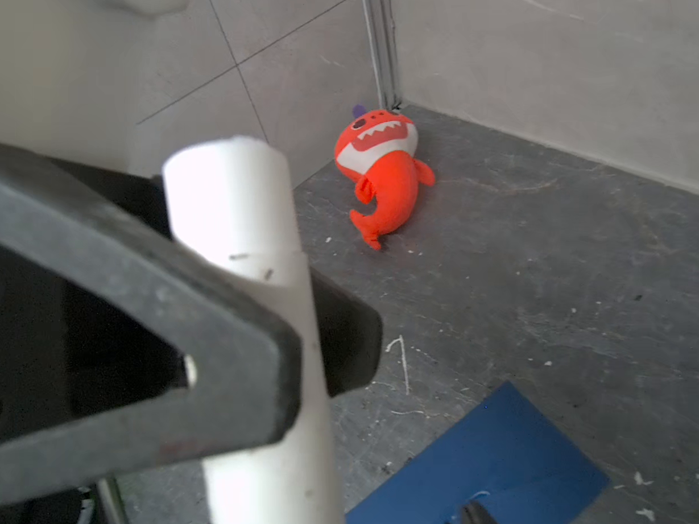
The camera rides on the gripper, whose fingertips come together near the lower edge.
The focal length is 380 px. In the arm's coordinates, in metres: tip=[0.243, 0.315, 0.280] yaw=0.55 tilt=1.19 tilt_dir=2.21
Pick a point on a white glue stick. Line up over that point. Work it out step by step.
White glue stick: at (274, 487)
Spot straight below the gripper: (350, 518)
Error right in the picture: about -0.003 m
Error up in the picture: about -0.004 m
Picture right, in the arm's axes = (cos(yaw), sin(yaw)) = (cos(0.55), sin(0.55)) = (0.853, 0.523)
Picture up, in the arm's axes = (-sin(yaw), cos(yaw)) = (-0.523, 0.853)
Move = error right * picture right + error up * picture up = -0.003 * (0.853, 0.523) + (-0.004) * (-0.523, 0.853) = (0.000, -0.005) m
New position = tip + move = (0.243, 0.315) + (0.000, -0.005) = (0.243, 0.310) m
Distance to move = sqrt(0.000^2 + (-0.005)^2) = 0.005 m
Lined up to begin with (within 0.02 m)? 0.005 < 0.02, so yes
